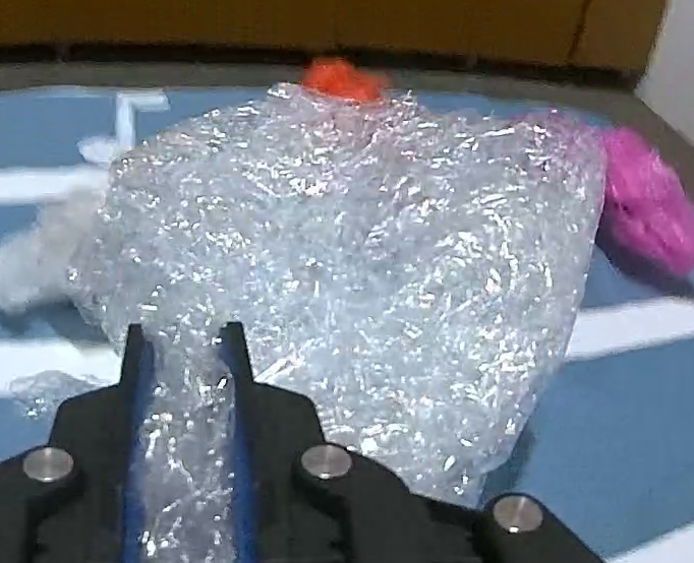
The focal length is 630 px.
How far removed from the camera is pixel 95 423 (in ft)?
0.285

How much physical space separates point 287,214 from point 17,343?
15.1 cm

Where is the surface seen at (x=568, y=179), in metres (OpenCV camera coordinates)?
(0.071, -0.029, 0.188)

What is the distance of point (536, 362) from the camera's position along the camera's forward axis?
0.491 feet

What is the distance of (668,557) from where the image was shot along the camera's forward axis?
0.221 m

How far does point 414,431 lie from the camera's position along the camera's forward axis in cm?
13.1

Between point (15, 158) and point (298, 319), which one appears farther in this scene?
point (15, 158)

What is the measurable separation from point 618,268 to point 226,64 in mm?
1442

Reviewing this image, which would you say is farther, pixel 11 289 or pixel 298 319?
pixel 11 289

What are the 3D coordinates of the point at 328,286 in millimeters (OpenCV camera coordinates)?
(-4, 1, 149)

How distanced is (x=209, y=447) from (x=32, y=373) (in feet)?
0.521

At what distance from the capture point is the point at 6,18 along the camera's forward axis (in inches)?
51.38

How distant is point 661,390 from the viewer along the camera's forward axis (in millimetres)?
291

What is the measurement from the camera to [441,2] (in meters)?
1.615

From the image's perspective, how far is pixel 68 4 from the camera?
1.335m

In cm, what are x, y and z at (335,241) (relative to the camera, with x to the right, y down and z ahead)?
(-0.3, -1.0, 15.9)

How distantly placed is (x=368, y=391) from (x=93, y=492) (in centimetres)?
7.1

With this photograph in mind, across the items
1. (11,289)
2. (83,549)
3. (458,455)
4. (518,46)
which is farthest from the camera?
(518,46)

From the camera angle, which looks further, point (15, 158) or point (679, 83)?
point (679, 83)

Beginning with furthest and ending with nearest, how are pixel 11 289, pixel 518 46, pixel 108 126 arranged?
1. pixel 518 46
2. pixel 108 126
3. pixel 11 289

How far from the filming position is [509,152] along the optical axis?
0.624 feet

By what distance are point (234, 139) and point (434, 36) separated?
166.9 cm

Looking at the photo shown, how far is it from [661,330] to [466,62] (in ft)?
5.503
